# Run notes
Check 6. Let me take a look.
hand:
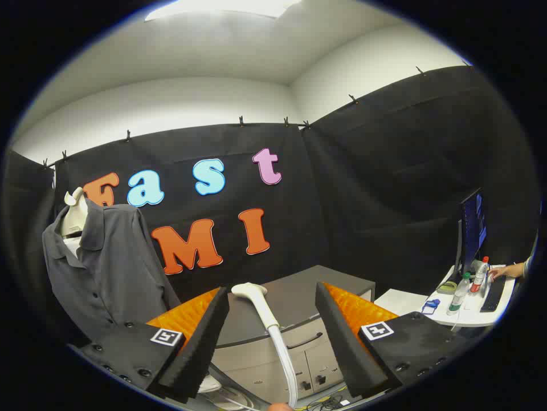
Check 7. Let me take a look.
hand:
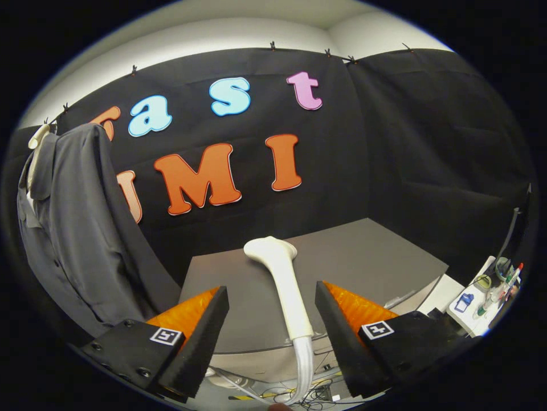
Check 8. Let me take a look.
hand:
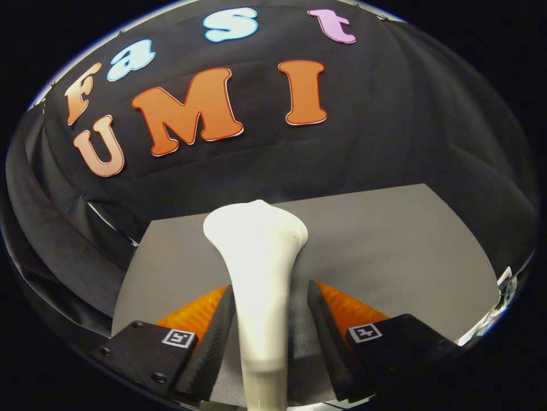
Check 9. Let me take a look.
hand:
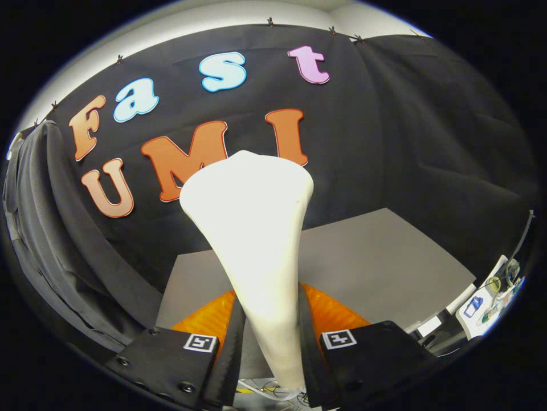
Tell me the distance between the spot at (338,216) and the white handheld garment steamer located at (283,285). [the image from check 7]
About 1.0 m.
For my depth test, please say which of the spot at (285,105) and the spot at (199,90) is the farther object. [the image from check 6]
the spot at (285,105)
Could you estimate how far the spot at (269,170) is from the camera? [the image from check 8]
0.8 m or so.
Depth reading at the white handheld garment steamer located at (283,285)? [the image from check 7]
The white handheld garment steamer located at (283,285) sits about 0.3 m away.
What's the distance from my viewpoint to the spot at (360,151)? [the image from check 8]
Somewhere near 0.8 m.
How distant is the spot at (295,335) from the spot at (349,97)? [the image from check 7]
It comes to 1.4 m.
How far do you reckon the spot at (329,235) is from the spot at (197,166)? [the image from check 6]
roughly 1.2 m
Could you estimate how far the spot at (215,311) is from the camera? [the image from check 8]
0.1 m from the camera.
